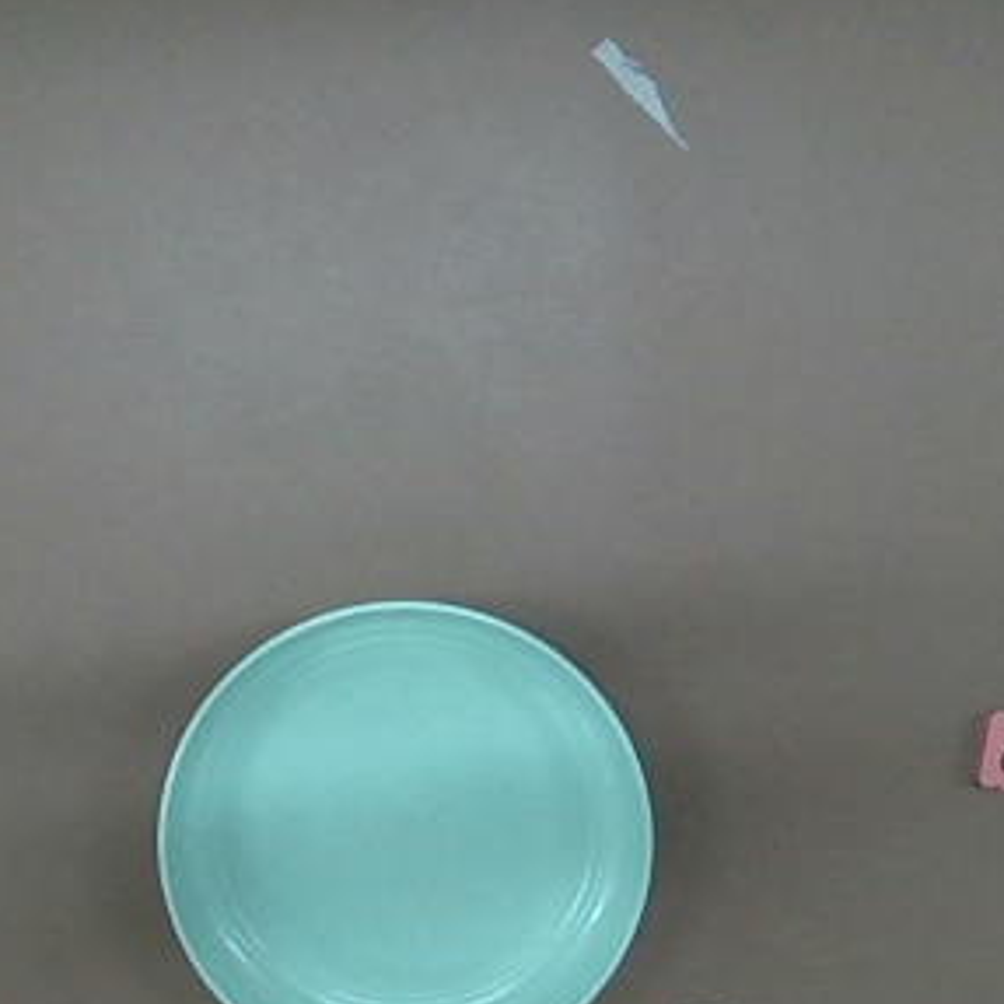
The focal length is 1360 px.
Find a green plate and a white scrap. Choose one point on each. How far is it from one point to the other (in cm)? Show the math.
Green plate: at (404, 813), depth ≈ 56.2 cm
White scrap: at (613, 57), depth ≈ 54.3 cm
Offset across the image ≈ 31.8 cm
Depth offset = 56.2 − 54.3 = 1.9 cm
Distance = √(offset across the image² + depth offset²) = √(31.8² + 1.9²) = 31.9 cm
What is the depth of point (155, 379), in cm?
55.6
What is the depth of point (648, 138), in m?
0.545
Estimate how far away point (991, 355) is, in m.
0.549
